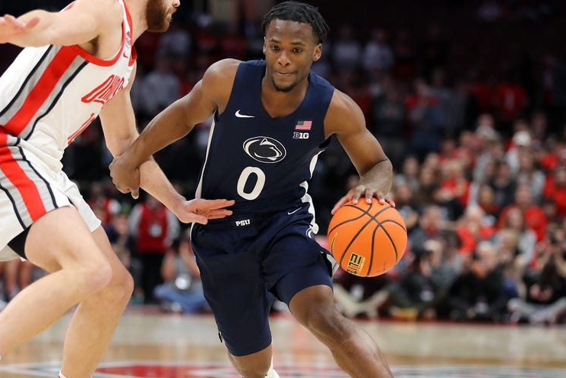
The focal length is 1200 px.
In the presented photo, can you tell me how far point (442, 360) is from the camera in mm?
9931

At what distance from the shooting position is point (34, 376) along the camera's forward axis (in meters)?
7.80

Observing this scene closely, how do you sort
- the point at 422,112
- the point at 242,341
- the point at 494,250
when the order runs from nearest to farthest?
the point at 242,341 → the point at 494,250 → the point at 422,112

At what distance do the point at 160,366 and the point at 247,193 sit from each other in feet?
12.2

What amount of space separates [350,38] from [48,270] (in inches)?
728

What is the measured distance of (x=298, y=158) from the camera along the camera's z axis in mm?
5376

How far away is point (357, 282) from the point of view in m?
16.5

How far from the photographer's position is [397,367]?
29.8 ft

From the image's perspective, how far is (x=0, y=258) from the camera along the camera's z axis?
15.5ft

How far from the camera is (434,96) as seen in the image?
21.0 meters

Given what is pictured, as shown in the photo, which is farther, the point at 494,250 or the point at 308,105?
the point at 494,250

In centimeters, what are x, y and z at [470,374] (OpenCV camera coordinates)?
(136, 134, 879)

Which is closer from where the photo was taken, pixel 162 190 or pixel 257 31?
pixel 162 190

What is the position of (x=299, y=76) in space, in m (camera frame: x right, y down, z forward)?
(0.07, -0.48, 5.18)

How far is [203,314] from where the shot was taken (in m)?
16.5

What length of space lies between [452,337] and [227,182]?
302 inches

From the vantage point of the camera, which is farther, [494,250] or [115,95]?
[494,250]

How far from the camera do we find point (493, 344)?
38.9 ft

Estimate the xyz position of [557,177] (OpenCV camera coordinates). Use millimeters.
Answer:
(3803, -163, 16889)

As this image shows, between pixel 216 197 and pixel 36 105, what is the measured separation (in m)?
1.09

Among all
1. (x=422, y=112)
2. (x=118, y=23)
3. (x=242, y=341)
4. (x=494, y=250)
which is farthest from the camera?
(x=422, y=112)

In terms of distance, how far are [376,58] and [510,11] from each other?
4.11 metres

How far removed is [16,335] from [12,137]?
32.2 inches
